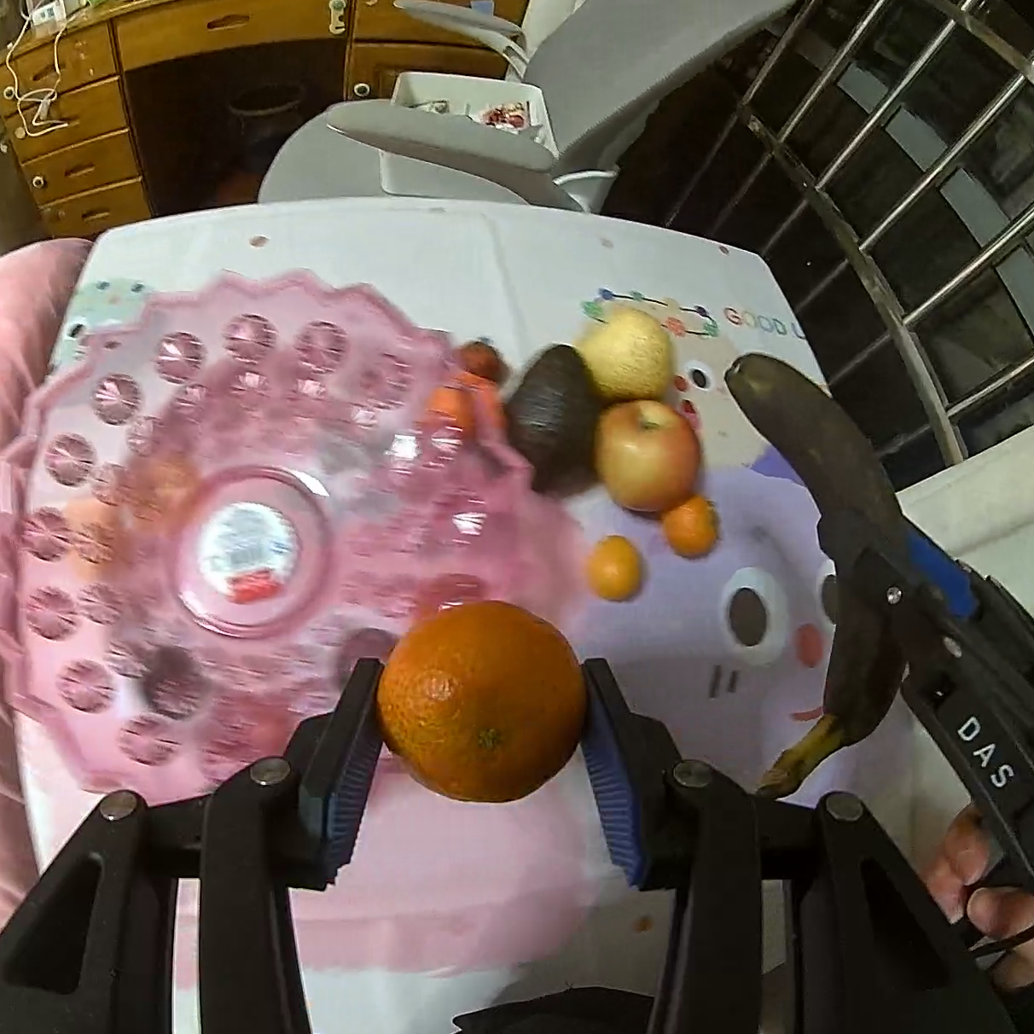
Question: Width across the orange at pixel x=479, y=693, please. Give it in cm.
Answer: 4.2 centimeters

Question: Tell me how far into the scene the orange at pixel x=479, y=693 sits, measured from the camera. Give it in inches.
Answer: 3.8 inches

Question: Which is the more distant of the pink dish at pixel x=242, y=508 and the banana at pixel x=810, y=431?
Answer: the pink dish

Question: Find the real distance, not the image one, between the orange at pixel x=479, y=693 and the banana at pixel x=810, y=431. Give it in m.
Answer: 0.140 meters

